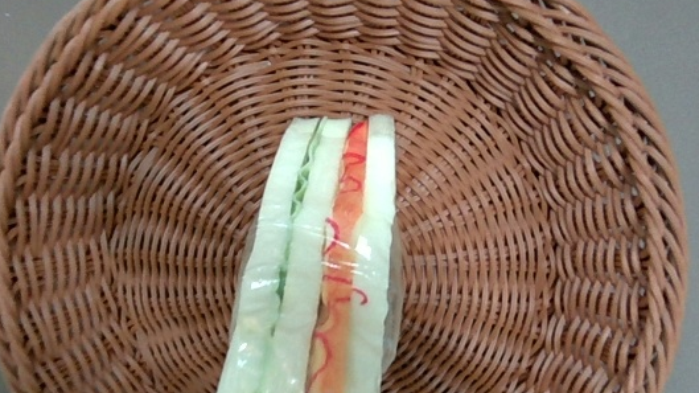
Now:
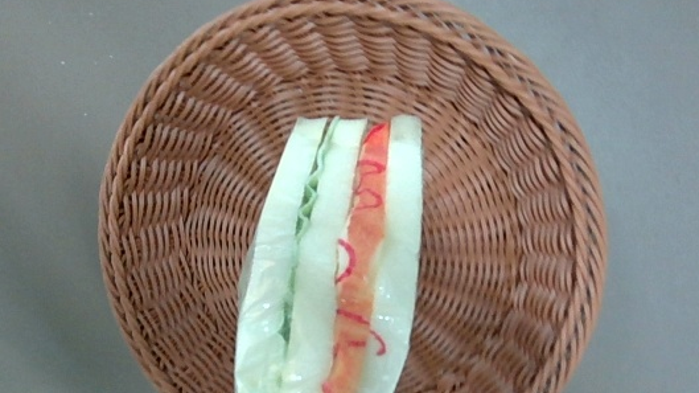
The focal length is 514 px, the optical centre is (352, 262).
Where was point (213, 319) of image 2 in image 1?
[147, 369]
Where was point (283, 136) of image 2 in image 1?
[245, 123]
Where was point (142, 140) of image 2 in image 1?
[43, 121]
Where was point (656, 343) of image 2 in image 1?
out of view
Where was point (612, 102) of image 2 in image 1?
[663, 87]
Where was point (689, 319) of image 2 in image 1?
out of view
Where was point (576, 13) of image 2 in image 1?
out of view
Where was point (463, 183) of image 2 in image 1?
[482, 186]
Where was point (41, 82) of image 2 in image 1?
out of view
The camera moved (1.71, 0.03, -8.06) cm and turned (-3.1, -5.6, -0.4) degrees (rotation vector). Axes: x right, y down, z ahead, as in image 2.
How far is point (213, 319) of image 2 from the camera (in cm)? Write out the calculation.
Match in image 1: (147, 369)
Lens distortion: small
Corrected for the turn = (147, 369) rotated by (3.1, 5.6, 0.4) degrees = (204, 336)
Shift in y = 336 - 319 = 17 px
Pixels from centre = 336 - 262 = 74 px
Depth = (focal length · move down - pixels from centre · move ahead) / shift = (514 · 0.03 - 74 · (-8.06)) / 17 = (15.42 - (-596.44)) / 17 = 611.86 / 17 = 36.0 cm
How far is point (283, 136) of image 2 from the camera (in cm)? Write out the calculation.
Match in image 1: (245, 123)
Lens distortion: small
Corrected for the turn = (245, 123) rotated by (3.1, 5.6, 0.4) degrees = (296, 94)
Shift in y = 94 - 136 = -42 px
Pixels from centre = 94 - 262 = -168 px
Depth = (focal length · move down - pixels from centre · move ahead) / shift = (514 · 0.03 - (-168) · (-8.06)) / (-42) = (15.42 - 1354.08) / (-42) = -1338.66 / (-42) = 31.9 cm
